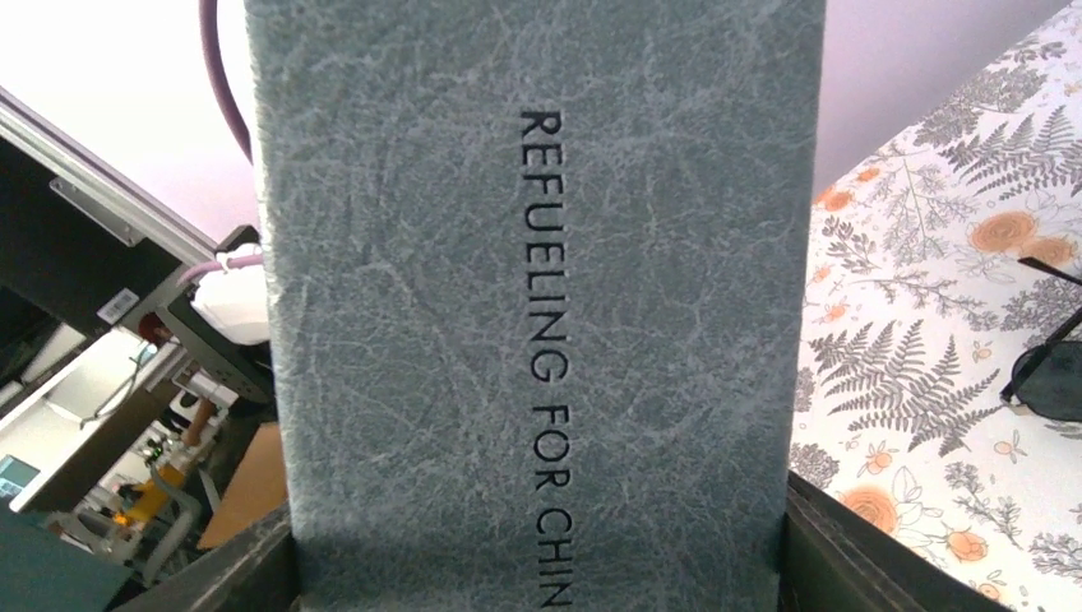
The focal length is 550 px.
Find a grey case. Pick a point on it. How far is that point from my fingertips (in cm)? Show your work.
Where the fingertips would meet: pixel (554, 505), depth ≈ 9.5 cm
Grey case: pixel (535, 158), depth ≈ 6.3 cm
Forward = object depth − fingertip depth = 6.3 − 9.5 = -3.2 cm
Right of the fingertips ≈ -0.3 cm
Down from the fingertips ≈ -5.1 cm
Distance = √(forward² + right² + down²) = √((-3.2)² + (-0.3)² + (-5.1)²) = 6.0 cm
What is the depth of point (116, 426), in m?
0.718
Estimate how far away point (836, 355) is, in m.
0.460
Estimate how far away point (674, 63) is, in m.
0.062
